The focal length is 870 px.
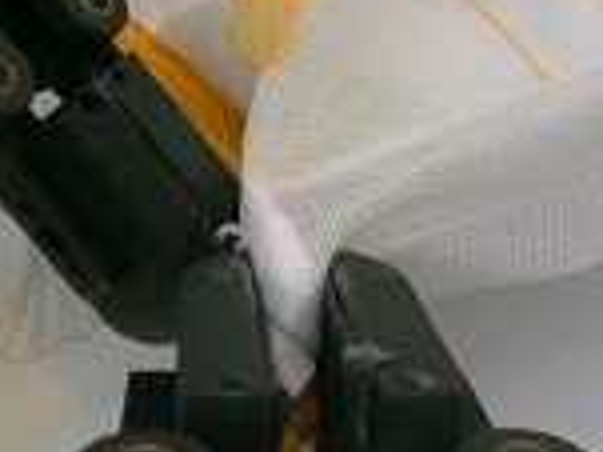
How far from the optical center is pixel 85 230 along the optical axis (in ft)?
0.38

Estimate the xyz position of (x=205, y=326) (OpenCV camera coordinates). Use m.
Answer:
(-0.009, 0.010, 0.083)

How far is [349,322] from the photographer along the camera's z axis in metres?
0.09

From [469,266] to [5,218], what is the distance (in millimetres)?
111

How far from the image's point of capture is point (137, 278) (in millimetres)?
111

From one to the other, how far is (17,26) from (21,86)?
21 millimetres

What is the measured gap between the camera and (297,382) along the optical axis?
0.314 ft

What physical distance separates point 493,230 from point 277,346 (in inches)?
1.54

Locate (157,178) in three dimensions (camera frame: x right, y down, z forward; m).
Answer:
(-0.018, -0.006, 0.106)

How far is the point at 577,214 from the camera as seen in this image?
0.418ft

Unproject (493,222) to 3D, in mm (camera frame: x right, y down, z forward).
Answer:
(25, 0, 119)

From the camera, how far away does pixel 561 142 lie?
4.56 inches

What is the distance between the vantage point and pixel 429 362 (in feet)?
0.26

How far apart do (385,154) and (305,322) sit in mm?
24

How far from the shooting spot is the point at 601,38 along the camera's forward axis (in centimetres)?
18.2

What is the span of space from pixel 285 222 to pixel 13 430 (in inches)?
3.75

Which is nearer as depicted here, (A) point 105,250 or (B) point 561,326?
(A) point 105,250

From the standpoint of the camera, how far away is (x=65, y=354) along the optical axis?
172 mm

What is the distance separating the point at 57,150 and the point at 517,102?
0.196ft
